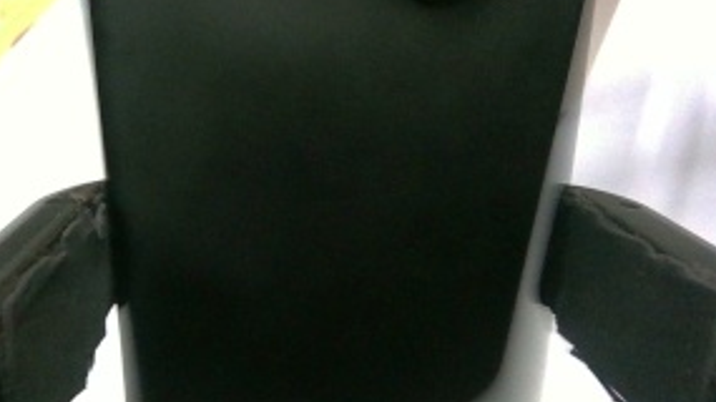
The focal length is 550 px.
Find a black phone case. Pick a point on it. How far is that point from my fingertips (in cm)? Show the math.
Where the fingertips would meet: pixel (327, 233), depth ≈ 11.4 cm
Black phone case: pixel (330, 109), depth ≈ 8.6 cm
Ahead = object depth - fingertip depth = 8.6 - 11.4 = -2.8 cm
Right of the fingertips ≈ -0.2 cm
Down from the fingertips ≈ -2.1 cm
Total distance = √(ahead² + right² + down²) = √((-2.8)² + (-0.2)² + (-2.1)²) = 3.5 cm
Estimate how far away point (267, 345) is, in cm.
9.7
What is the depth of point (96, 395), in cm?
23.2
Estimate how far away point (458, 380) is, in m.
0.097
